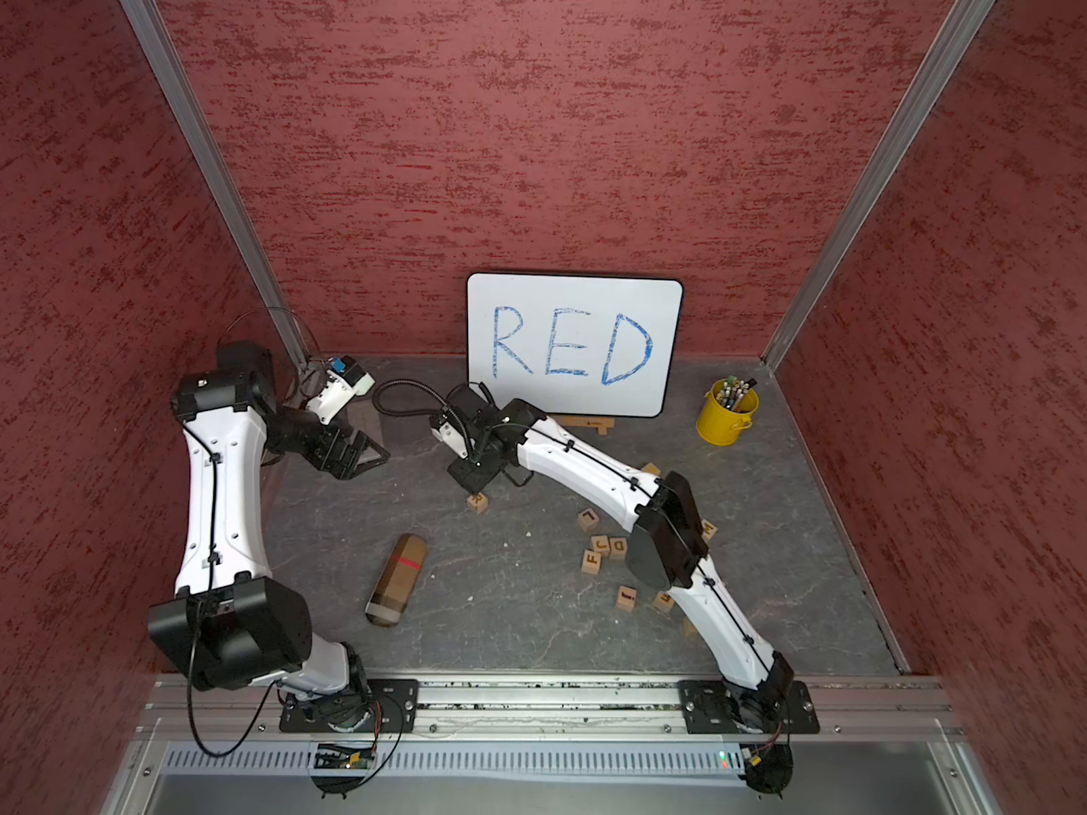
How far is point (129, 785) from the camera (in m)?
0.699
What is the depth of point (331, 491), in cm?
99.8
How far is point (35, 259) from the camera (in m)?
0.576
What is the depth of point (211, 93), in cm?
80.7
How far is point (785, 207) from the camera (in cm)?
96.0
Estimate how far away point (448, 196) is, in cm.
94.0
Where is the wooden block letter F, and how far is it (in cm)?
(592, 562), 87.7 cm
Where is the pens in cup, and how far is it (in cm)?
(732, 391), 94.4 cm
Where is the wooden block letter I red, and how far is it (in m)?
(627, 598), 0.840 m
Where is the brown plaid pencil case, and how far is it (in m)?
(397, 581), 0.854 m
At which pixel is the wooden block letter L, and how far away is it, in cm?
(587, 519), 92.8 cm
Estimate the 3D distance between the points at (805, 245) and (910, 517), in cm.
56.3
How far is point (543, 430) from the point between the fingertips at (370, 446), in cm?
27.6
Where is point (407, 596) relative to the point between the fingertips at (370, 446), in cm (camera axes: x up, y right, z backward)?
-26.6, 3.5, -10.1
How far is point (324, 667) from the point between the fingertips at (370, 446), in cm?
29.6
